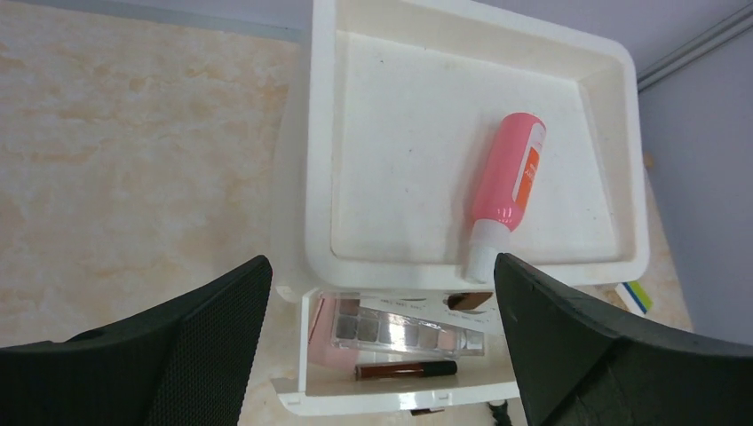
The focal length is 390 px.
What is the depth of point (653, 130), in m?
0.780
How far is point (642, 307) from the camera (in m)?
0.589
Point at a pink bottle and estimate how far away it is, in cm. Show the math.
Location: (503, 194)
Edges: (478, 190), (525, 205)
Apparent size = sqrt((525 - 478)^2 + (205 - 190)^2) = 49 px
Real size: about 3.1 cm
Depth = focal length * real size / apparent size = 390 * 3.1 / 49 = 24.7 cm
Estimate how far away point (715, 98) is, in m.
0.680
